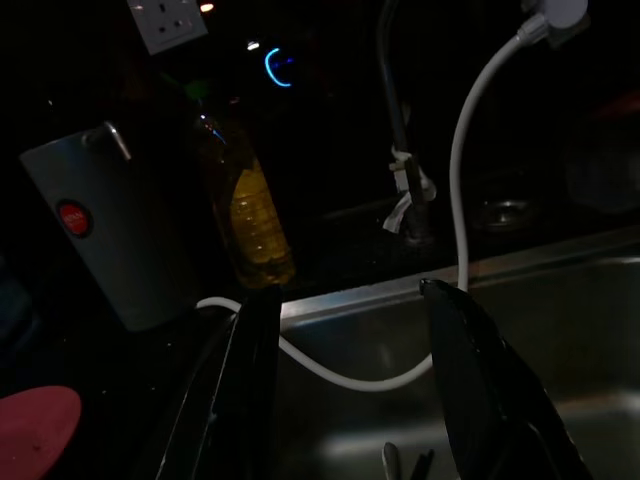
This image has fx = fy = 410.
Input: How far back from the lens is the spot at pixel x=207, y=150 in m?
Output: 0.457 metres
Input: Checking: how far is the spot at pixel x=352, y=360 from my camera right now in m?
Output: 0.470 metres
Input: please estimate depth for the spot at pixel x=278, y=68
Use m.
Output: 0.485 metres
Input: What's the z-distance of the spot at pixel x=305, y=387 from the camera in m?
Output: 0.474 metres
Input: camera distance: the spot at pixel x=238, y=326 less than the spot at pixel x=331, y=457? (Y/N)
Output: Y
Input: Could you estimate how far the spot at pixel x=152, y=281 is from the camera in m?
Output: 0.464 metres
